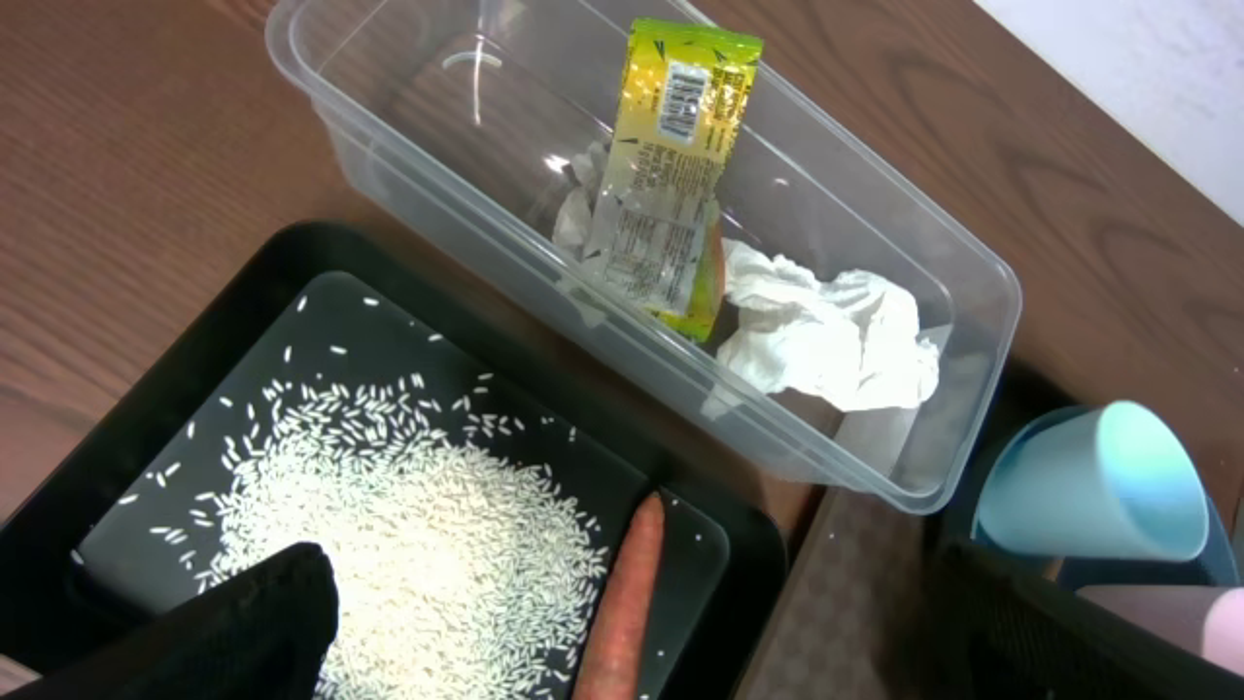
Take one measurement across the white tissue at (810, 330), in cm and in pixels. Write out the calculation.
True size ≈ 9.7 cm
Edges: (740, 314), (937, 361)
Apparent size = √((937 − 740)² + (361 − 314)²) = 203 px
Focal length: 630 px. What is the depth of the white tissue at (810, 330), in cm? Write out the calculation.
Distance = focal length × true size / apparent size = 630 × 9.7 / 203 = 30.1 cm
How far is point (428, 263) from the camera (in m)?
0.31
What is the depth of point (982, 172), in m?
0.44
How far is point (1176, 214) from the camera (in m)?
0.50
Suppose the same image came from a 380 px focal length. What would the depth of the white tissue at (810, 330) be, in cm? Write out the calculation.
Distance = focal length × true size / apparent size = 380 × 9.7 / 203 = 18.2 cm
